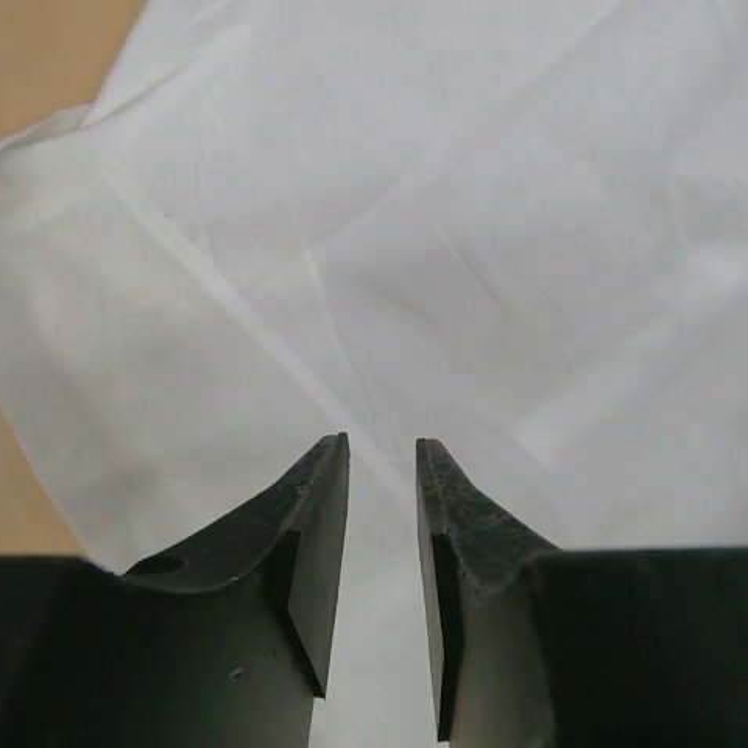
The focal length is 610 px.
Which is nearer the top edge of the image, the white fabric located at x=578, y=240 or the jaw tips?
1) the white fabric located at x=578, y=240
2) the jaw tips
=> 1
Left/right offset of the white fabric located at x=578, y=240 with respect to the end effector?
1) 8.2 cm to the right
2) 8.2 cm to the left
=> 1
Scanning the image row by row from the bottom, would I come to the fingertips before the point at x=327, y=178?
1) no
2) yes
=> 2
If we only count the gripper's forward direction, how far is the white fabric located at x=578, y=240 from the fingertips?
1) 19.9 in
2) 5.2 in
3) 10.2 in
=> 2
